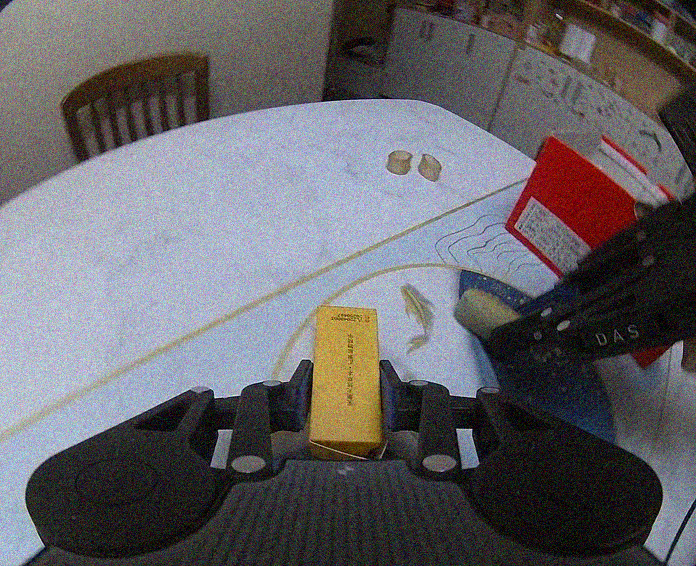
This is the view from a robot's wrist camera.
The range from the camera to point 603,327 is 9cm.
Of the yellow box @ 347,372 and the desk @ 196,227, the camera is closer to the yellow box.
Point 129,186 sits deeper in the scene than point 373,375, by 12cm.
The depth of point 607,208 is 20cm.
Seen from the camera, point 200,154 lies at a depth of 31cm.
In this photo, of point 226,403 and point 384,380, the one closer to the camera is point 226,403.
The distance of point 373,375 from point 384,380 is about 1cm.
